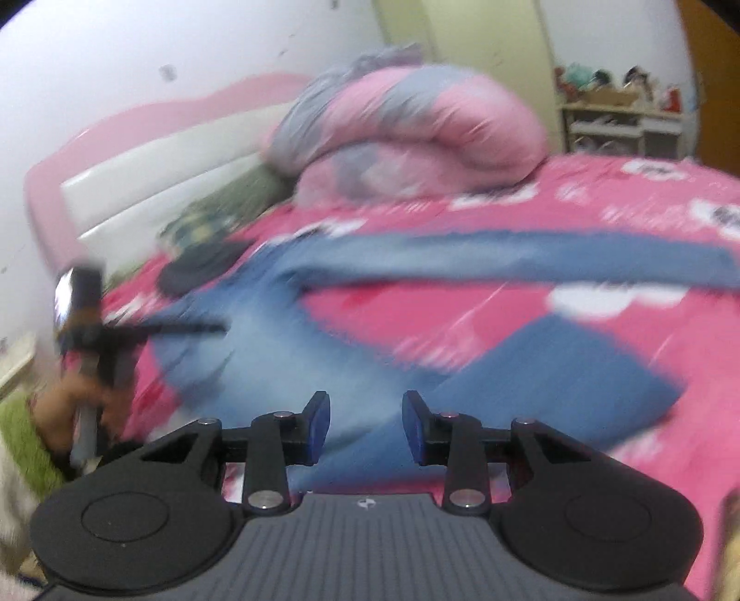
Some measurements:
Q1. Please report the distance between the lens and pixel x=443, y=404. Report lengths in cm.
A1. It's about 24.7cm away.

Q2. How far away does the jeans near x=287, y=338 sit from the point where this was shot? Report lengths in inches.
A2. Depth: 15.6in.

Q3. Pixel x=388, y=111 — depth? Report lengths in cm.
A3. Roughly 69.6cm from the viewpoint.

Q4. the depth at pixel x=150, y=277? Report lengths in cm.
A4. Pixel x=150, y=277 sits about 79.0cm away.

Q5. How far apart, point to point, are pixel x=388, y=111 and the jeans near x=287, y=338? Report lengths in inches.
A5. roughly 23.6in

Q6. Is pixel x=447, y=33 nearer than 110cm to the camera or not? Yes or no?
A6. No.

